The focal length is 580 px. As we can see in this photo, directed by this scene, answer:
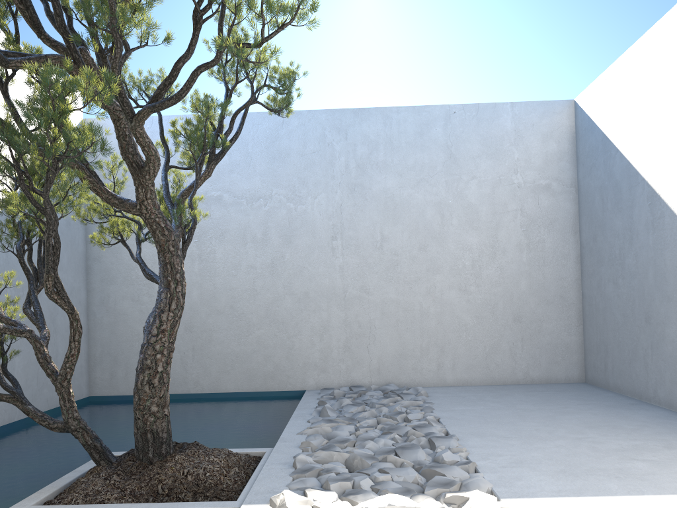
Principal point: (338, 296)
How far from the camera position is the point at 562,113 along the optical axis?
570cm

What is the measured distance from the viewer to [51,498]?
8.79ft

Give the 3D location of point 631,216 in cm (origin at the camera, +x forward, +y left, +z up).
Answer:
(463, -232, 63)

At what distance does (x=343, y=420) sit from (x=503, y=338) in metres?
2.34

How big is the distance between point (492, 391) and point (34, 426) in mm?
3795

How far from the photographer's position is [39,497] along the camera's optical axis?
2616 mm

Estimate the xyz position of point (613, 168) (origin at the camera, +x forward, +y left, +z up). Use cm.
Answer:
(490, -231, 107)

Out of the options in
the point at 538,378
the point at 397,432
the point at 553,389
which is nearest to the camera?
the point at 397,432

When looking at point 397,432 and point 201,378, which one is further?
point 201,378

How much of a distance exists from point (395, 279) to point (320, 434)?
7.72 feet

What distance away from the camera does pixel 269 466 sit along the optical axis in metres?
2.97

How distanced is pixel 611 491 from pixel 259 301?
3904mm

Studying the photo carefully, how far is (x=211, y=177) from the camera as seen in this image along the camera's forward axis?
19.0ft

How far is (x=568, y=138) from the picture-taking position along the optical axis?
570 centimetres

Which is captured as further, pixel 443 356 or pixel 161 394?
pixel 443 356

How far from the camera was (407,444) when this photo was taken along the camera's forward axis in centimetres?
316

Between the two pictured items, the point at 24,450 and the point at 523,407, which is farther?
the point at 523,407

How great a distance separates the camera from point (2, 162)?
2263 mm

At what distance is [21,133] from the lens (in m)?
2.17

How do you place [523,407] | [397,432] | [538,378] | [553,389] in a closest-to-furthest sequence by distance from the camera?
1. [397,432]
2. [523,407]
3. [553,389]
4. [538,378]

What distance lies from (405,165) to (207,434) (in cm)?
321

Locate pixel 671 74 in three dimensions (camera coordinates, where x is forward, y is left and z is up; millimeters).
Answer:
(3998, -2276, 1517)

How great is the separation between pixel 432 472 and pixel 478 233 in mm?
3459
